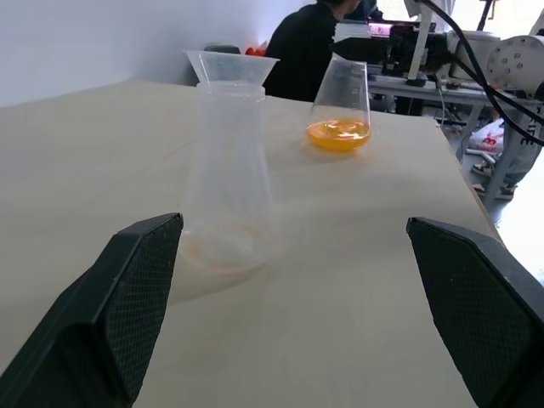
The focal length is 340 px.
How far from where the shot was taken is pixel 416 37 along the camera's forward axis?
0.344 meters

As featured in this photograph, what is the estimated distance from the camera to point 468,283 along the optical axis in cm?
7.3

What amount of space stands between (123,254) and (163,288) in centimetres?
1.9

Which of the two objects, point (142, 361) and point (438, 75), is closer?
point (142, 361)

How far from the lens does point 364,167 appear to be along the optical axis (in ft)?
1.442

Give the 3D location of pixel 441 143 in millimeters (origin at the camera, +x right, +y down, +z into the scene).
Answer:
(283, -103, 557)

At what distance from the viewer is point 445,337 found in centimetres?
8.2

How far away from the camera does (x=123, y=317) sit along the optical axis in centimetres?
6.3

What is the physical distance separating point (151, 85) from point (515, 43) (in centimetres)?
73.3

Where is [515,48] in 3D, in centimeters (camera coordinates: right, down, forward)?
(24.6, -15.9, 33.5)

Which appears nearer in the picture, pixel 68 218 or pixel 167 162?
pixel 68 218

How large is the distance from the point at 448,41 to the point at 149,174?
0.359 meters

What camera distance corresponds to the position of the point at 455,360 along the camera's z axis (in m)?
0.078

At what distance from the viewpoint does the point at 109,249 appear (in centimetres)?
7.2

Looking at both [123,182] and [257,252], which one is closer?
[257,252]

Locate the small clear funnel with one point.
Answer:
[230, 66]

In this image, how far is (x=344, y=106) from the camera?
444 mm

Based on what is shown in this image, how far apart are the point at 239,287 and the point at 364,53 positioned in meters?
0.289
